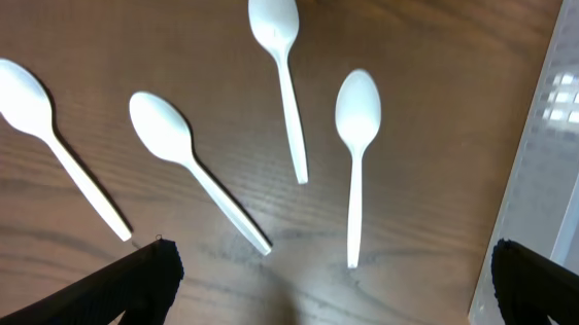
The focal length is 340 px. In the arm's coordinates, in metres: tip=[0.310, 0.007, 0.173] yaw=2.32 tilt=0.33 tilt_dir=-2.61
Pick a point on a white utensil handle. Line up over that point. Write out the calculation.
White utensil handle: pixel (237, 216)
Going straight down, the gripper lands at: (314, 151)
Gap right in the image ≈ -0.065 m
Gap up in the image ≈ -0.055 m
Image right, in the arm's axes = (cos(yaw), sin(yaw)) = (cos(2.32), sin(2.32)) = (-0.681, 0.732)
Image up, in the arm's axes = (-sin(yaw), cos(yaw)) = (-0.732, -0.681)
Move = gap right × image right + gap up × image up = -0.065 × (-0.681, 0.732) + (-0.055) × (-0.732, -0.681) = (0.085, -0.010) m
New position = tip + move = (0.310, 0.007) + (0.085, -0.010) = (0.395, -0.003) m
Length of the move = √(0.085² + (-0.010)²) = 0.086 m
Already lined up (within 0.02 m)? 0.086 ≥ 0.02, so no
